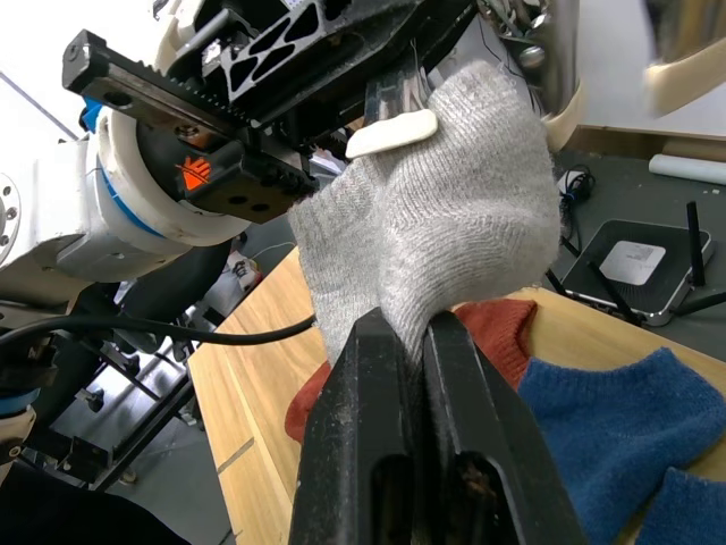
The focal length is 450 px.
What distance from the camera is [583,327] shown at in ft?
0.978

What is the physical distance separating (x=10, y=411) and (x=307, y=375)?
0.815ft

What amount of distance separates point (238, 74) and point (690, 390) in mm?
256

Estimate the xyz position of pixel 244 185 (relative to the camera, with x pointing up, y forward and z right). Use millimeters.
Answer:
(27, 139, -38)

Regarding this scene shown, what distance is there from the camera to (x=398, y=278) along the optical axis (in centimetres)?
8.5

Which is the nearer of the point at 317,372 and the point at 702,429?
the point at 702,429

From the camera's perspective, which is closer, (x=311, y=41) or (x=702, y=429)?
(x=311, y=41)

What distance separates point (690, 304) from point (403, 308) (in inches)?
39.29

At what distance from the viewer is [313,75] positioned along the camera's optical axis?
117 mm

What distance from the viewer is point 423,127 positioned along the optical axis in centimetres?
9.6

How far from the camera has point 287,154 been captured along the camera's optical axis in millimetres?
143

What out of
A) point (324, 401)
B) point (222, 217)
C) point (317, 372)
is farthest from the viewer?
point (317, 372)

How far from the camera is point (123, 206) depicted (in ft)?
0.541

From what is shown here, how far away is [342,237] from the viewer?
0.115 metres

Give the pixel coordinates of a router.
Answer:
(636, 260)

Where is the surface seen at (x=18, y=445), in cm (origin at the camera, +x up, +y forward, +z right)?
(-9.0, 22.6, -17.9)

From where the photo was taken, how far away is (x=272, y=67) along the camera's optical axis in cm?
11.8

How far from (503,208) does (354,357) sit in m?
0.048
